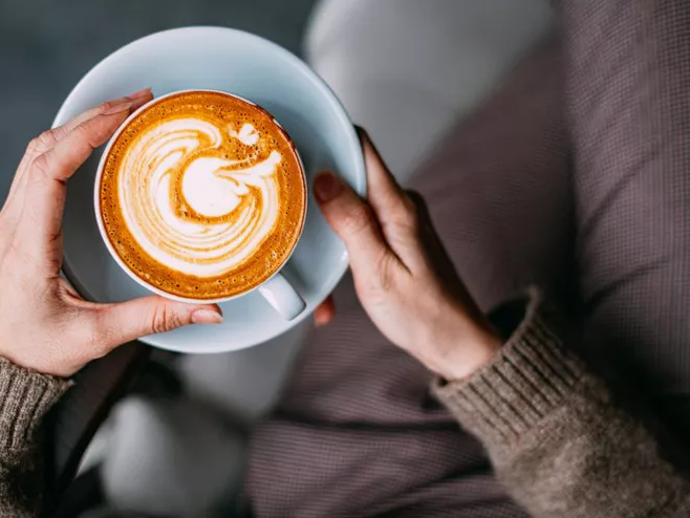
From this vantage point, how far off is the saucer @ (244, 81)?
17.4 inches
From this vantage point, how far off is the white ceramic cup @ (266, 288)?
16.1 inches
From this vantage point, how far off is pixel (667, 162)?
18.9 inches
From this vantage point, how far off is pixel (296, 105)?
17.4 inches
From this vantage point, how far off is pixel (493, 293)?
20.2 inches
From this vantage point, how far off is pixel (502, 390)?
17.9 inches
